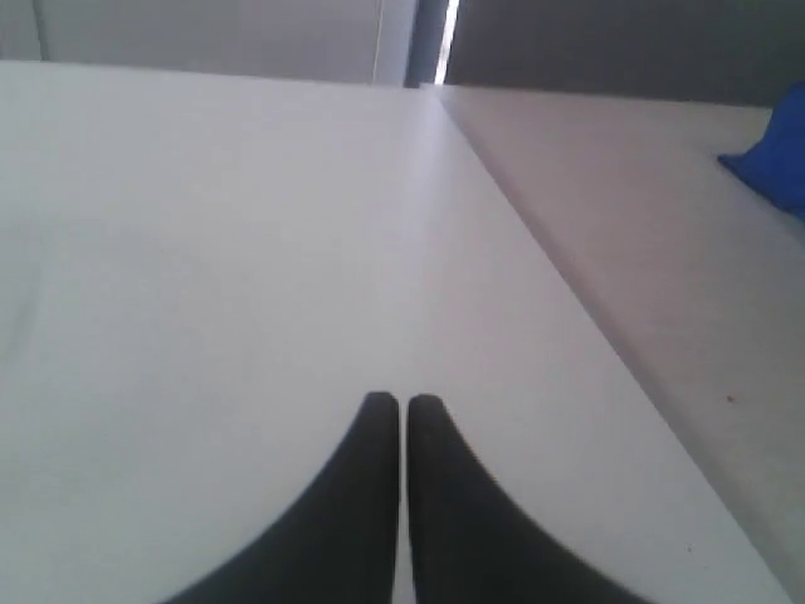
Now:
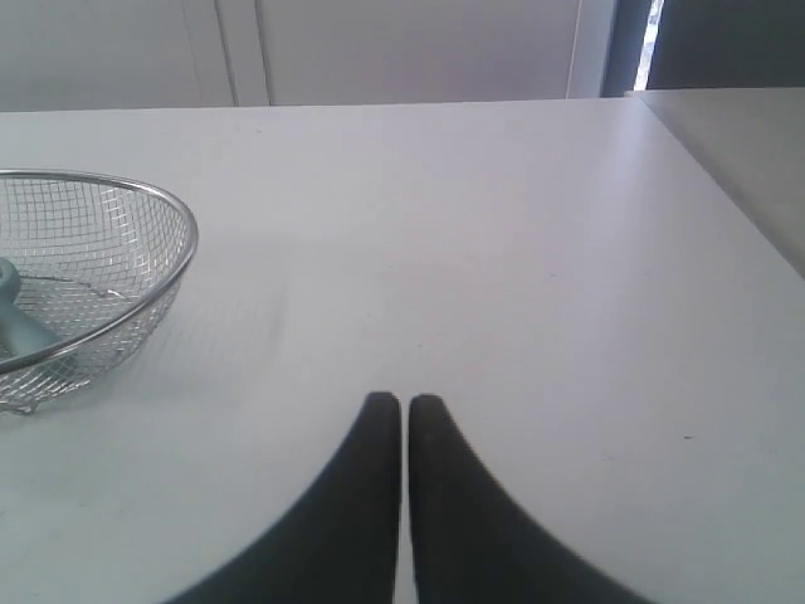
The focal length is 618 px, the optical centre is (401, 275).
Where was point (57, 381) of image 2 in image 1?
out of view
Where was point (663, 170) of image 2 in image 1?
[451, 157]
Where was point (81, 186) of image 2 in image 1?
out of view
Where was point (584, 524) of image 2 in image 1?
hidden
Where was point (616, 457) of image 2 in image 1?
hidden
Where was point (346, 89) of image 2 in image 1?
[141, 51]
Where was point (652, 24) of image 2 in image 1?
[451, 18]
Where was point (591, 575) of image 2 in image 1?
on the gripper
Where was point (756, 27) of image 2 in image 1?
[539, 30]
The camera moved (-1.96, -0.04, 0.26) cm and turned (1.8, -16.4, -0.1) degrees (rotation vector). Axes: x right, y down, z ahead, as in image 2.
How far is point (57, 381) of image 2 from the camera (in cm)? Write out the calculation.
Match in image 1: out of view, so can't triangulate
Depth ≈ 32.6 cm
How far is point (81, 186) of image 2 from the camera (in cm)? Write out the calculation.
Match in image 1: out of view, so can't triangulate
Depth ≈ 42.7 cm
